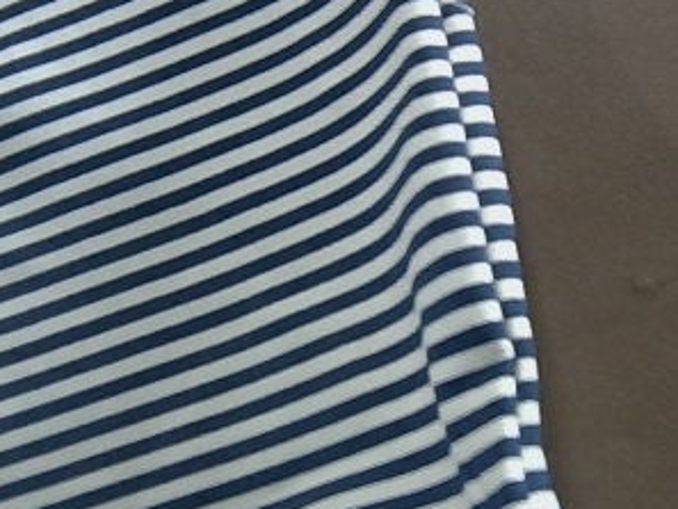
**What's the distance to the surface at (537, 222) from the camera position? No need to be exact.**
Its depth is about 0.19 m.

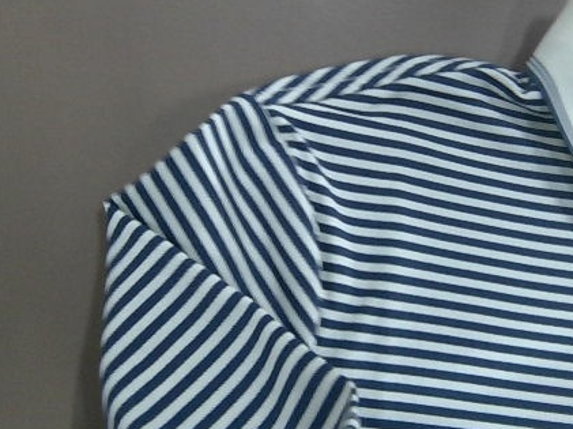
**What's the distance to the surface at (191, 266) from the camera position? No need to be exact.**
Its depth is about 0.20 m.

